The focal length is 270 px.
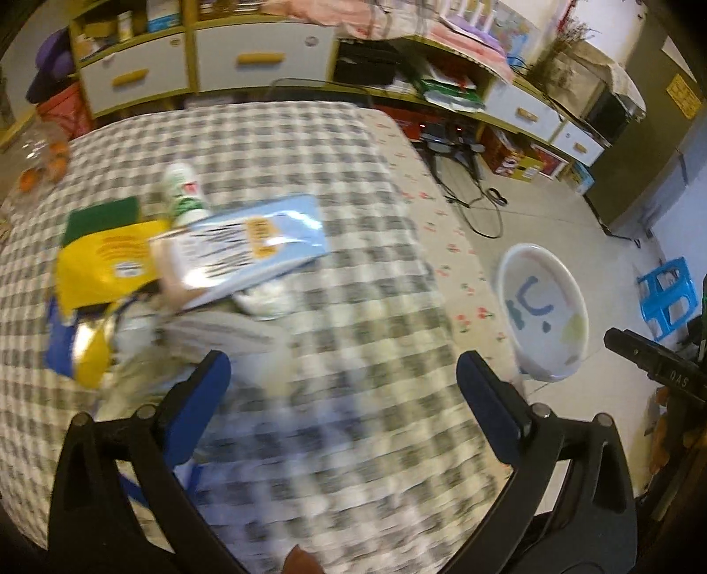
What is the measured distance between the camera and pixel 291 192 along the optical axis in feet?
0.836

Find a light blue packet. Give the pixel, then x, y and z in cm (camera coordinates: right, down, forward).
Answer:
(248,247), at (-5.9, -1.9, 16.4)

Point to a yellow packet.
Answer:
(105,264)

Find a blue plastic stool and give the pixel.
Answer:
[667, 296]

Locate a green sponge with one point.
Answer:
(100,218)

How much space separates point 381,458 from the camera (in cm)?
15.7

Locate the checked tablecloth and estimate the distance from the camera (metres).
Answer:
(363, 274), 0.224 metres

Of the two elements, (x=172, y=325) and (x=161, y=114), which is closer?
(x=172, y=325)

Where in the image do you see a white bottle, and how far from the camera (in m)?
[183, 188], 0.194 m

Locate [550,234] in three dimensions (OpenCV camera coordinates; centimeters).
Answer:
(83.9, -17.2, 84.8)

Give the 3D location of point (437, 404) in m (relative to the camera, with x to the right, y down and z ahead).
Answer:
(0.072, 0.097, 0.181)

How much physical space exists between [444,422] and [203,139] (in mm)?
391

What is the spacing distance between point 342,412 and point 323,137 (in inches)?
11.92

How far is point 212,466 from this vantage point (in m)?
0.134

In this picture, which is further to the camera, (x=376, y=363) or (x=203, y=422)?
(x=376, y=363)

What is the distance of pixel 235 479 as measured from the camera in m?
0.133

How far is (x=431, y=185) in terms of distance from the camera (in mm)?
312

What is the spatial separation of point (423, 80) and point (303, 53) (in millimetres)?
404

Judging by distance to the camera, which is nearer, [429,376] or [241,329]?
[241,329]

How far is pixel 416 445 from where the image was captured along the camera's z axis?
164 millimetres

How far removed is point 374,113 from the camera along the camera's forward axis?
1.243 feet

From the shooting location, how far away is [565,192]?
111.0cm

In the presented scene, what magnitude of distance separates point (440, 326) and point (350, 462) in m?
0.130
